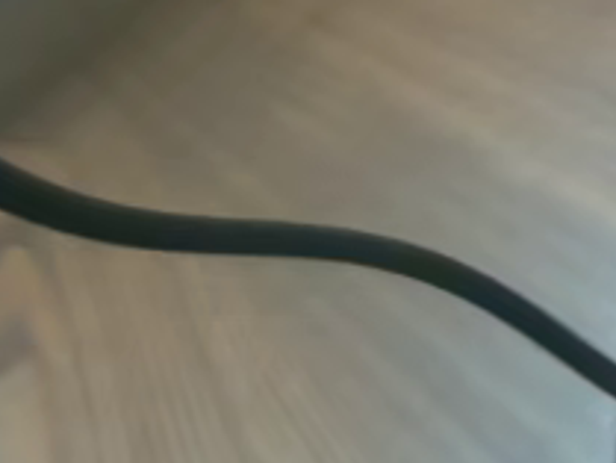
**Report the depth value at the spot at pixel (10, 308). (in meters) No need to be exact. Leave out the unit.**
0.58

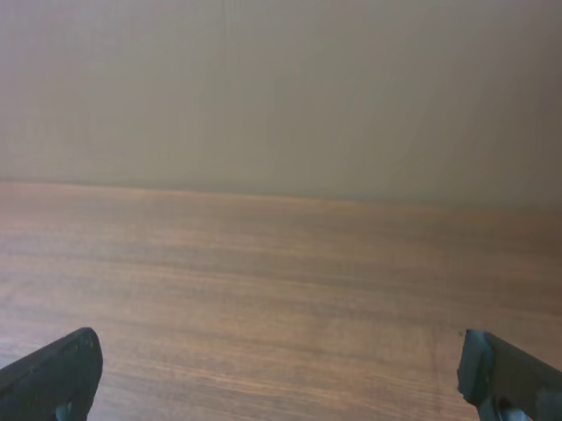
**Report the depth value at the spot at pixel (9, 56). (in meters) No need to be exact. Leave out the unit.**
0.65

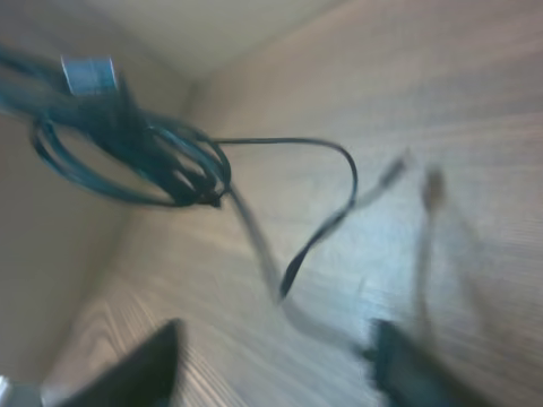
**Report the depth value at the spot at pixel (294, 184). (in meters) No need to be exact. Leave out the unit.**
0.41

